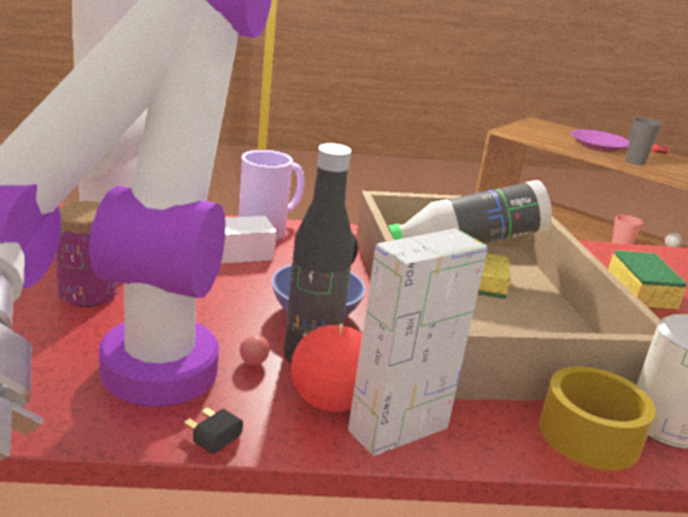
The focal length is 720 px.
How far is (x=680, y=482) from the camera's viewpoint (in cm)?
67.0

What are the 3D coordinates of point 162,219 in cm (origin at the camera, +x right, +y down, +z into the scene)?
(-15.6, -3.3, 61.3)

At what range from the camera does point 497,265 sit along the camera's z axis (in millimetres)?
960

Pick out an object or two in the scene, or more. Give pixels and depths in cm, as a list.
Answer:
- bottle (484,215): 93.9 cm

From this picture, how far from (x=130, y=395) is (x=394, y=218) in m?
0.510

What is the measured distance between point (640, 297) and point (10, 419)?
78.4 centimetres

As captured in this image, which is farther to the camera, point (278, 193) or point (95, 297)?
point (278, 193)

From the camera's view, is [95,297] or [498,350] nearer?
[498,350]

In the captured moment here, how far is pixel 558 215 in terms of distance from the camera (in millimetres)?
2151

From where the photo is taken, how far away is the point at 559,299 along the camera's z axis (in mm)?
962

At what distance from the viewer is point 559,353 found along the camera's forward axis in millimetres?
734

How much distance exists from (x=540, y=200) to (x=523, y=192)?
2.4 cm

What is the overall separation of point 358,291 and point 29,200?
40.4cm

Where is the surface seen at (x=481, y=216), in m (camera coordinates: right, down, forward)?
(0.175, -0.054, 0.939)

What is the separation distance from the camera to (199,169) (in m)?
0.635

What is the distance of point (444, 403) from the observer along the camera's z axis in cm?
67.4

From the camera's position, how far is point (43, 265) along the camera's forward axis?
24.14 inches
